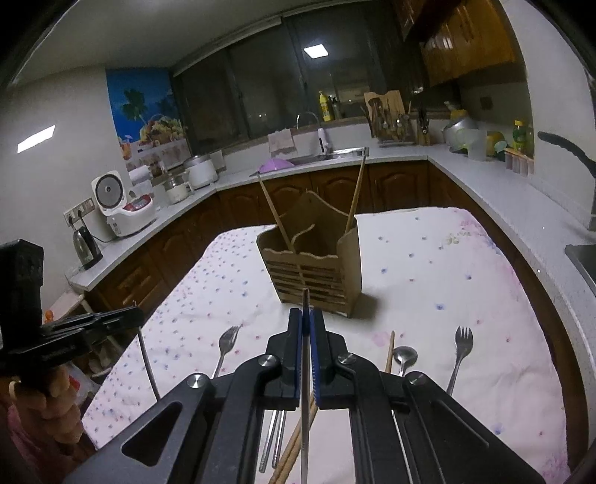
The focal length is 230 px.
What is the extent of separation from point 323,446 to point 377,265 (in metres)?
0.345

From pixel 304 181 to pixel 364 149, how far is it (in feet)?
1.808

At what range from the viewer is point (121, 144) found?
1.276 m

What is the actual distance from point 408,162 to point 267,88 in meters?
1.445

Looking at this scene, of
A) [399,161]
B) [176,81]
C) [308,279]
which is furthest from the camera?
[176,81]

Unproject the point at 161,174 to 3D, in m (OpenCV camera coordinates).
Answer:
(-1.213, -0.697, 1.611)

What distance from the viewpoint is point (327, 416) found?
0.223 meters

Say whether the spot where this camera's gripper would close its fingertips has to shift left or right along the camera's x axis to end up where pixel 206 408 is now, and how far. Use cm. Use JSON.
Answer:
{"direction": "left", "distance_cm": 3.0}

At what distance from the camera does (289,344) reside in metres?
0.086

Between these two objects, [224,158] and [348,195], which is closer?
[348,195]

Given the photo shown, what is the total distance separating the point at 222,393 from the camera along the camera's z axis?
6.2 centimetres

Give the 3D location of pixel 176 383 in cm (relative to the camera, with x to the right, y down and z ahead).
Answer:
(-20.9, 21.1, 29.4)

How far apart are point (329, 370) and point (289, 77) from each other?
2173mm

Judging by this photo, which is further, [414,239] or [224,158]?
[224,158]

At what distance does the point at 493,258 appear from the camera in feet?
1.142

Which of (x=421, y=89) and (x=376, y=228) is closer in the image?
(x=376, y=228)

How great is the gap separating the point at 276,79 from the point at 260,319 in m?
2.060

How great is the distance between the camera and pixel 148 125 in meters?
1.514

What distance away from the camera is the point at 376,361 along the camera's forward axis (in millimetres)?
272

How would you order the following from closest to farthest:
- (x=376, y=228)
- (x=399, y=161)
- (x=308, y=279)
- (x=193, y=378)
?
(x=193, y=378)
(x=308, y=279)
(x=376, y=228)
(x=399, y=161)

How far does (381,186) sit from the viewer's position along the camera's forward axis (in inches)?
48.34

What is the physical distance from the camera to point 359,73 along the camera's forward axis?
1.384 metres

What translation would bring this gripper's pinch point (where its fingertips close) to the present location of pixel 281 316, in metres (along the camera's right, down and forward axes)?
(-0.037, 0.068, 0.258)

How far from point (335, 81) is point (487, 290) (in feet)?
6.255

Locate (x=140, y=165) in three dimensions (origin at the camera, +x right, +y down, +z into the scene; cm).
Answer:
(-139.8, -78.3, 149.9)

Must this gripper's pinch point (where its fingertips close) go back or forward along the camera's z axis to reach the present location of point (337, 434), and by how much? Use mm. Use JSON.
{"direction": "forward", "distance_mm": 70}

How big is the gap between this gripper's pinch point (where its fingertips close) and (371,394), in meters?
0.074
